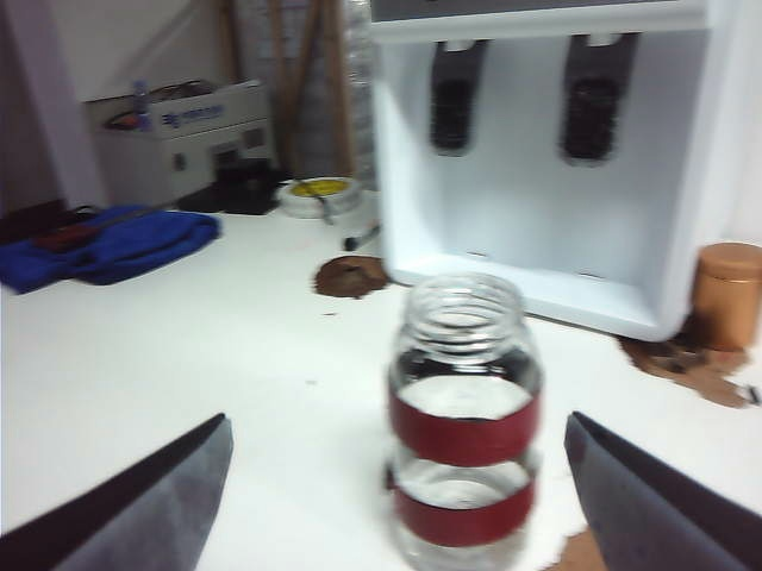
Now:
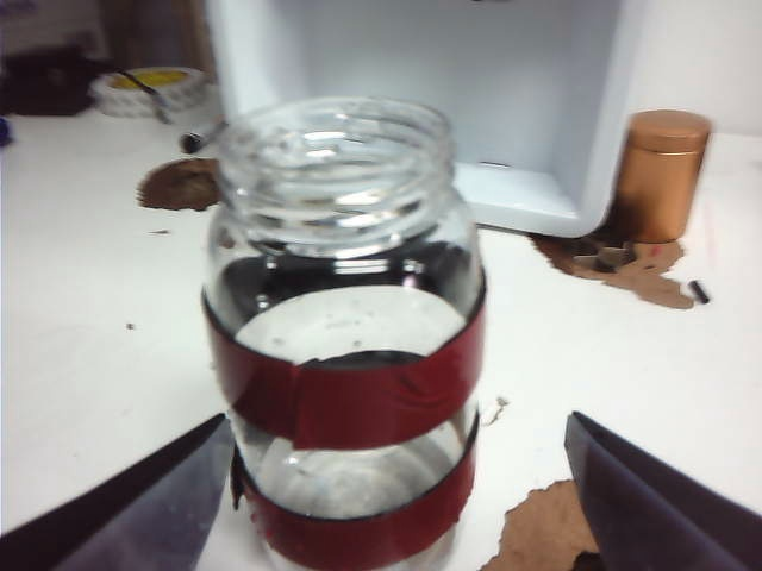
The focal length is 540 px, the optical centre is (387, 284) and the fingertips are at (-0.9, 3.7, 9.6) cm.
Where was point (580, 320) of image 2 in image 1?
[646, 408]
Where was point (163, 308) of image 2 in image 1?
[334, 372]
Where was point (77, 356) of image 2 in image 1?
[278, 399]
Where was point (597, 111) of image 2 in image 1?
[669, 246]
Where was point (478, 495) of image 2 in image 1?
[541, 518]
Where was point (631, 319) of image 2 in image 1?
[689, 412]
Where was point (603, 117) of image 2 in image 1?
[672, 252]
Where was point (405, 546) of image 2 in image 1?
[485, 535]
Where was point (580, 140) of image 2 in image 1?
[658, 266]
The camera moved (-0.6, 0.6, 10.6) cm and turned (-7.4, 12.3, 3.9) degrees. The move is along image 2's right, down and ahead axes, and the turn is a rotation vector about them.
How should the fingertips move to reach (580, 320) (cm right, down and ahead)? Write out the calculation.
In image 1: (646, 408)
Lens distortion: small
With the camera's turn undone = (646, 408) rotated by (7.4, -12.3, -3.9) degrees = (516, 317)
Shift in x = 516 - 580 = -64 px
Pixels from centre = 516 - 387 = 129 px
Depth = (focal length * move right - pixels from centre * move ahead) / shift = (540 * (-0.6) - 129 * 10.6) / (-64) = (-324 - 1367.4) / (-64) = -1691.4 / (-64) = 26.4 cm
Right of the camera = (x - centre x) * depth / focal length = (580 - 387) * 26.4 / 540 = 9.4 cm
Down from the camera = (y - centre y) * depth / focal length = (320 - 284) * 26.4 / 540 = 1.8 cm
From the fingertips = (right, down, depth) - fingertips = (9.4, 1.8, 26.4) - (-0.9, 3.7, 9.6) = (10.3, -1.9, 16.8) cm
Is that point where the fingertips would close? no
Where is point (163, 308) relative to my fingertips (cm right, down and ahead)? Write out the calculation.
In image 1: (334, 372)
Lens distortion: small
With the camera's turn undone = (334, 372) rotated by (7.4, -12.3, -3.9) degrees = (218, 311)
Shift in x = 218 - 163 = 55 px
Pixels from centre = 218 - 387 = -169 px
Depth = (focal length * move right - pixels from centre * move ahead) / shift = (540 * (-0.6) - (-169) * 10.6) / 55 = (-324 - (-1791.4)) / 55 = 1467.4 / 55 = 26.7 cm
Right of the camera = (x - centre x) * depth / focal length = (163 - 387) * 26.7 / 540 = -11.1 cm
Down from the camera = (y - centre y) * depth / focal length = (308 - 284) * 26.7 / 540 = 1.2 cm
From the fingertips = (right, down, depth) - fingertips = (-11.1, 1.2, 26.7) - (-0.9, 3.7, 9.6) = (-10.2, -2.5, 17.1) cm
Is that point where the fingertips would close? no
